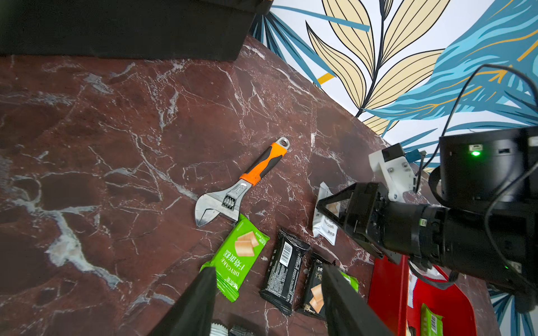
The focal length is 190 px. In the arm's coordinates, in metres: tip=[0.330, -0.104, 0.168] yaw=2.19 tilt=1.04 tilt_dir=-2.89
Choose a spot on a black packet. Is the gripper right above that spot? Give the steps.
Black packet: at (277, 292)
Where the gripper would land: (198, 270)
Gap right in the image ≈ 0.094 m
Gap up in the image ≈ -0.023 m
Image right, in the arm's axes = (cos(yaw), sin(yaw)) = (cos(2.19), sin(2.19)) = (-0.580, 0.814)
Image up, in the arm's axes = (-sin(yaw), cos(yaw)) = (-0.814, -0.580)
Move = gap right × image right + gap up × image up = 0.094 × (-0.580, 0.814) + (-0.023) × (-0.814, -0.580) = (-0.036, 0.090) m
New position = tip + move = (0.330, -0.104) + (-0.036, 0.090) = (0.294, -0.014) m
Distance to move = √((-0.036)² + 0.090²) = 0.097 m
Lined up (within 0.02 m)? 0.097 ≥ 0.02, so no
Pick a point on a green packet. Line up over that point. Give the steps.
Green packet: at (232, 261)
Where the gripper would land: (198, 270)
Gap right in the image ≈ 0.034 m
Gap up in the image ≈ 0.009 m
Image right, in the arm's axes = (cos(yaw), sin(yaw)) = (cos(2.19), sin(2.19)) = (-0.580, 0.814)
Image up, in the arm's axes = (-sin(yaw), cos(yaw)) = (-0.814, -0.580)
Move = gap right × image right + gap up × image up = 0.034 × (-0.580, 0.814) + 0.009 × (-0.814, -0.580) = (-0.027, 0.022) m
New position = tip + move = (0.330, -0.104) + (-0.027, 0.022) = (0.303, -0.082) m
Distance to move = √((-0.027)² + 0.022²) = 0.035 m
Lined up before the move (within 0.02 m)? 0.035 ≥ 0.02, so no
